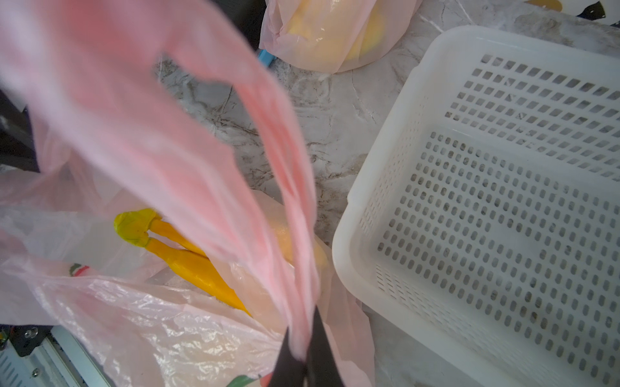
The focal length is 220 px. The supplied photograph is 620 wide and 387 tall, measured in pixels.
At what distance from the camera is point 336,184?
0.302 m

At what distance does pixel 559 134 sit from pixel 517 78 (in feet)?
0.255

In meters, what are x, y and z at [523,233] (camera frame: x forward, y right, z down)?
(0.245, 0.246, 0.044)

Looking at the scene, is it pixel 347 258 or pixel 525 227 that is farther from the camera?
pixel 525 227

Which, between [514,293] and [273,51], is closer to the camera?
[514,293]

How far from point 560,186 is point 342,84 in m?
0.294

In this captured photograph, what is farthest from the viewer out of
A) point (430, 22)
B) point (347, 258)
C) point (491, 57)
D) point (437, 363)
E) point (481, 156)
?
point (430, 22)

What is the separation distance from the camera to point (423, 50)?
1.082 feet

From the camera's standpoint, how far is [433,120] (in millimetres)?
288

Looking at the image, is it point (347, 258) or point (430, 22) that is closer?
point (347, 258)

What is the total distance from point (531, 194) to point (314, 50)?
12.06 inches

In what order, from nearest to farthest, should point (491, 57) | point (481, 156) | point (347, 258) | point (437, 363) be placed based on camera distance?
point (347, 258) → point (491, 57) → point (437, 363) → point (481, 156)

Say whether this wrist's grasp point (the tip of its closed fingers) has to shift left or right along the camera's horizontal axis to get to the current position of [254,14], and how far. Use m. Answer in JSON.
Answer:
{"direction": "left", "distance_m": 0.080}

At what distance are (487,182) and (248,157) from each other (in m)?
0.322

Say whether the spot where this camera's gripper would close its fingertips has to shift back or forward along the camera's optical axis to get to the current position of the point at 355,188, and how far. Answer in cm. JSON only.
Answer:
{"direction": "forward", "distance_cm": 9.7}

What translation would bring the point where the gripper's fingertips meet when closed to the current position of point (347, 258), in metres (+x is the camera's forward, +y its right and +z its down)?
(0.084, 0.034, 0.000)

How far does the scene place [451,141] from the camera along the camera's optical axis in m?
0.283

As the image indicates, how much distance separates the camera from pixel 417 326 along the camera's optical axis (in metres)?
0.159

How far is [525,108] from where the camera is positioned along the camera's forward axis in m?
0.227

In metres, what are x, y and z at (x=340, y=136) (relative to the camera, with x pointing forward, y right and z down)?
(0.318, 0.052, -0.077)

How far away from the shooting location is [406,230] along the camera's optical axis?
0.272 metres

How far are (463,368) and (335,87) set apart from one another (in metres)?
0.332

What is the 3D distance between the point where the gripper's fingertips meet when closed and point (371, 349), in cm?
19.9

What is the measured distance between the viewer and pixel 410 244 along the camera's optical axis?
0.267 meters

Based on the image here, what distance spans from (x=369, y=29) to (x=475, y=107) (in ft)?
0.518

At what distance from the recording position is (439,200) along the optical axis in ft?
0.889

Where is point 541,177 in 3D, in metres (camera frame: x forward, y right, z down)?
(0.255, 0.278, -0.016)
